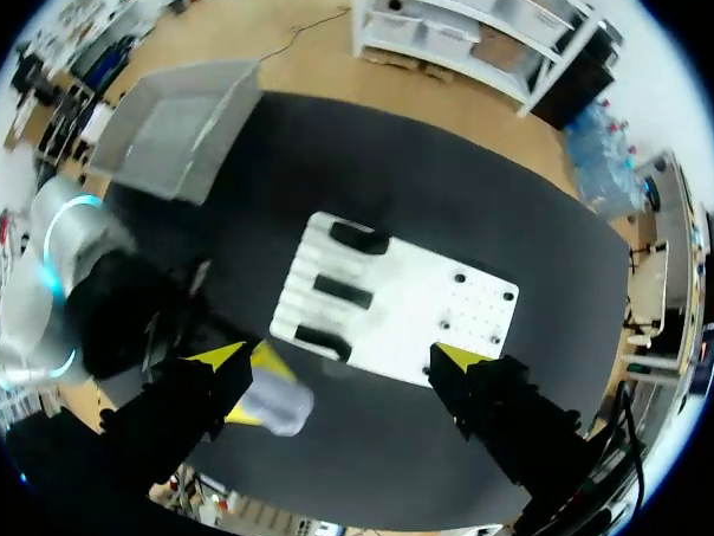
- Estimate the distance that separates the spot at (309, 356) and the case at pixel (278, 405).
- 0.161 m
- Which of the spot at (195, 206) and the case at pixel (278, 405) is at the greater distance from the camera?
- the spot at (195, 206)
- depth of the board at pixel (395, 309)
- 0.290 m
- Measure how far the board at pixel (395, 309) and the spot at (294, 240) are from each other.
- 0.148 m
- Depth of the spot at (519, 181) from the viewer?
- 0.315 m
